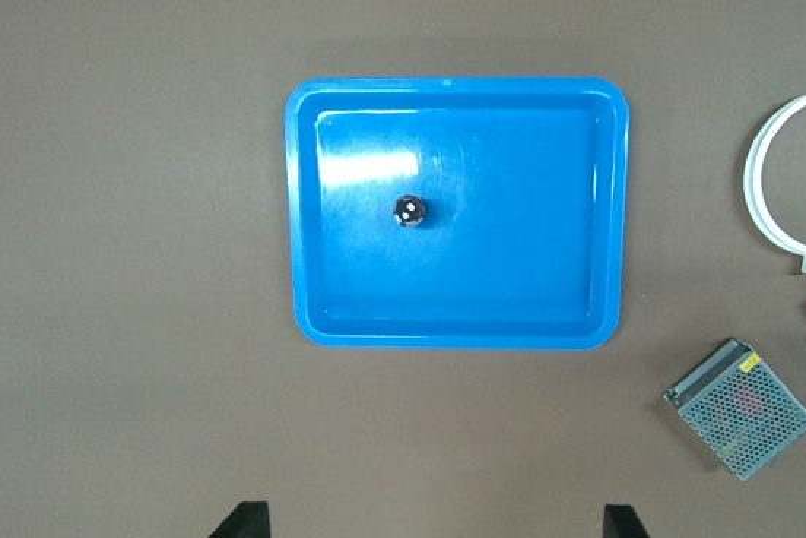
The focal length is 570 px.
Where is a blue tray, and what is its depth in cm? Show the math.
Position in the image: (514, 163)
Edges: (289, 213), (622, 213)
Size in pixels = 622 − 289 = 333 px
Real size ≈ 33.2 cm
Depth = focal length × real size ÷ size in pixels = 570 × 33.2 ÷ 333 = 56.8 cm
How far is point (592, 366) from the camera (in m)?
0.615
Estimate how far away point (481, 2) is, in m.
0.548
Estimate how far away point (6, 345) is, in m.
0.630
